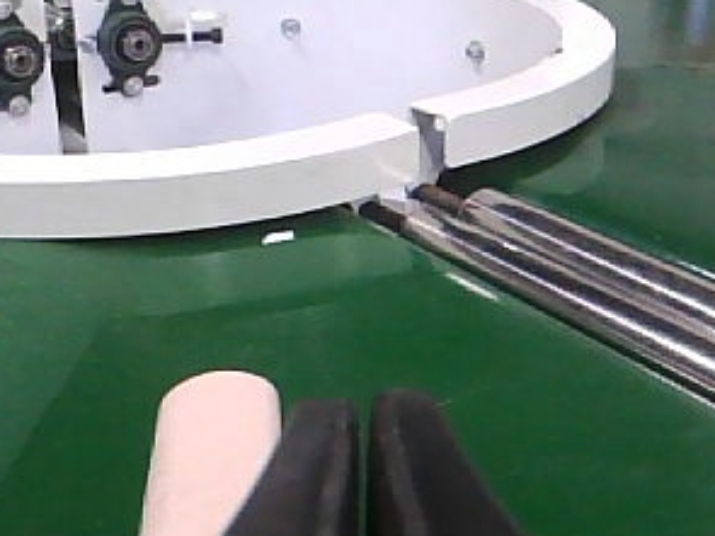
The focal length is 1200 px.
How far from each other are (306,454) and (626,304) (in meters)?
0.463

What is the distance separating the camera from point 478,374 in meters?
0.501

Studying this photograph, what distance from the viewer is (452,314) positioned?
1.807 ft

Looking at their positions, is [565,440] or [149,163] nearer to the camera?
[565,440]

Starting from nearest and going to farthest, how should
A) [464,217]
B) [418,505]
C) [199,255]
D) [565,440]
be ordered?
[418,505] < [565,440] < [199,255] < [464,217]

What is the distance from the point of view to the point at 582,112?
2.540ft

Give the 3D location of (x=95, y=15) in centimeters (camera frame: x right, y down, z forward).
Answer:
(-24.0, -23.2, 109.3)

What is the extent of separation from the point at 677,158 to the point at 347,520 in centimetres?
68.0

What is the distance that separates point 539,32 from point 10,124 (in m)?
0.477

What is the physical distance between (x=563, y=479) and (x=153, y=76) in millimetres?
796

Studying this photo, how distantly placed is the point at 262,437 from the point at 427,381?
149 millimetres

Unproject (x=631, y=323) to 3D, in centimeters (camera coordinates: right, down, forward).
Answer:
(12.2, 2.4, 53.9)

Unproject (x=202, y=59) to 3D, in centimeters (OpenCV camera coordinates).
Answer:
(-14.8, -20.0, 114.3)

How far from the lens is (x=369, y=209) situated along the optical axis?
0.672 metres

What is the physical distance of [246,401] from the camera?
37.2 centimetres

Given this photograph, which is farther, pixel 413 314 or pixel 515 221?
pixel 515 221

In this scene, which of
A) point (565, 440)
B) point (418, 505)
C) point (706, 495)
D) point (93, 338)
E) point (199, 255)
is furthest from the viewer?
point (199, 255)

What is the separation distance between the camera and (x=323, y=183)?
2.108 feet

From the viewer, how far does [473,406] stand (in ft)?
1.568

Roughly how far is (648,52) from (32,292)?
600 mm

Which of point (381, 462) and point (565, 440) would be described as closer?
point (381, 462)

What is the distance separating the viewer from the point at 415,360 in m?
0.513

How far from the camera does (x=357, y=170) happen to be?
2.136ft
